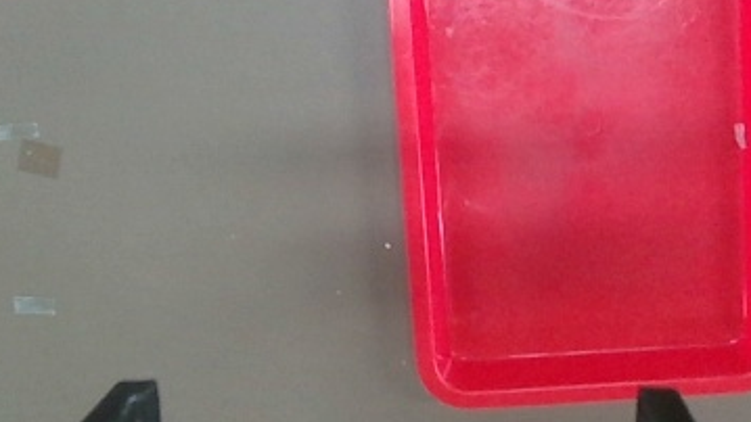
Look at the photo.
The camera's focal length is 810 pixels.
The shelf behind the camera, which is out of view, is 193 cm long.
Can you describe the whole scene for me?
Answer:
A shallow red tray with nothing in it takes up the right side, running out of the frame. The rest is a grey surface with a few bits of clear and brown tape on the left and some tiny pale specks. Two dark gripper tips poke in along the bottom edge.
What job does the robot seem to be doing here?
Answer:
It isn't clear, since the gripper is not holding anything in view.
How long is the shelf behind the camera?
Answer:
The shelf is 193 cm long.
How far to the left or right of where the gripper is pointing is the tray near <590, 172>?
Answer:
right 10.9 cm
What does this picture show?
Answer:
It shows an empty red tray on a plain grey surface, with dark gripper tips at the bottom edge.
